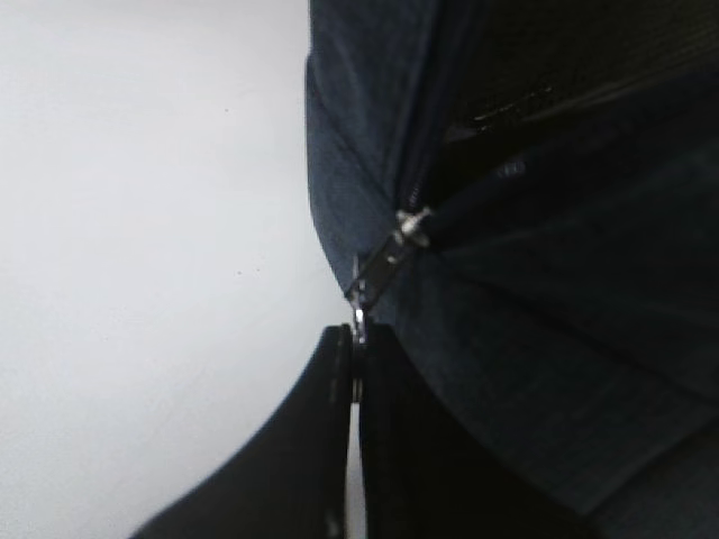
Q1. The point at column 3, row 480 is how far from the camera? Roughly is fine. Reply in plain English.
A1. Along the camera's viewing axis, the point at column 3, row 480 is 6 in out.

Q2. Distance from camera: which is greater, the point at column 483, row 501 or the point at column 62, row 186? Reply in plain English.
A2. Of the two, the point at column 483, row 501 and the point at column 62, row 186, the farther is the point at column 62, row 186.

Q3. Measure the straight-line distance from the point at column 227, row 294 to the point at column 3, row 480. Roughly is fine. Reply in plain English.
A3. The real-world distance between the point at column 227, row 294 and the point at column 3, row 480 is approximately 3 in.

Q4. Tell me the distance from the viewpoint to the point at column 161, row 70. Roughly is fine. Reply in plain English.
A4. The distance from the camera to the point at column 161, row 70 is 11 in.

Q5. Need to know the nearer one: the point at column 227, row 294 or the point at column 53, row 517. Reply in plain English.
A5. Of the point at column 227, row 294 and the point at column 53, row 517, the lower depth value goes to the point at column 53, row 517.

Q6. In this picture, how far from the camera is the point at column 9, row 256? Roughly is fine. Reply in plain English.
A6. The point at column 9, row 256 is at a depth of 8 in.

